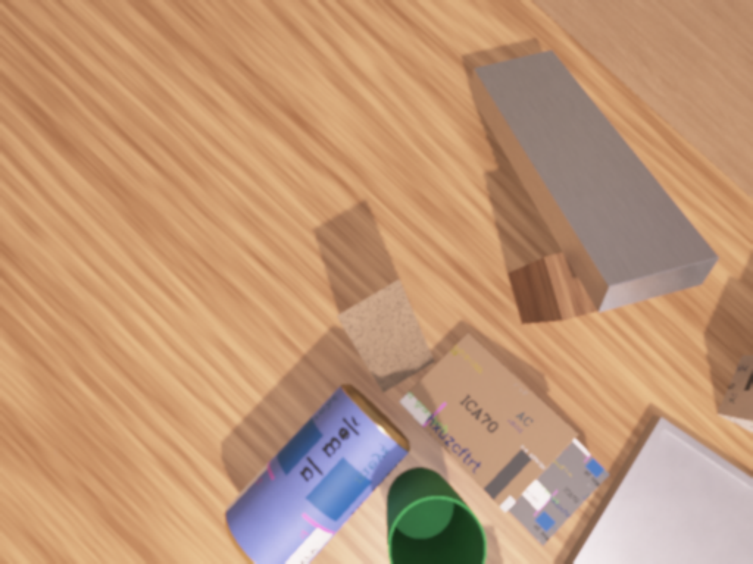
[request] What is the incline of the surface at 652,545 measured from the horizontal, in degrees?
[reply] roughly 0°
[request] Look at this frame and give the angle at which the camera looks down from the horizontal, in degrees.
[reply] roughly 84°
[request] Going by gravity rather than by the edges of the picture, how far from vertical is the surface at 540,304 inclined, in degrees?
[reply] roughly 0°
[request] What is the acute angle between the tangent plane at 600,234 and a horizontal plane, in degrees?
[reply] roughly 31°
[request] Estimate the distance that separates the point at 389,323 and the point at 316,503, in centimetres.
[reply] roughly 12.3 centimeters
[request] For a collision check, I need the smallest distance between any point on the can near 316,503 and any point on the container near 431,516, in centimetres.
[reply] roughly 1.1 centimeters
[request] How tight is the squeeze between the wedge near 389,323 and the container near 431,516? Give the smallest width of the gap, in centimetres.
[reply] roughly 6.0 centimeters
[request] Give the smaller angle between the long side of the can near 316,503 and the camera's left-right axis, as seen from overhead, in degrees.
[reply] roughly 47°
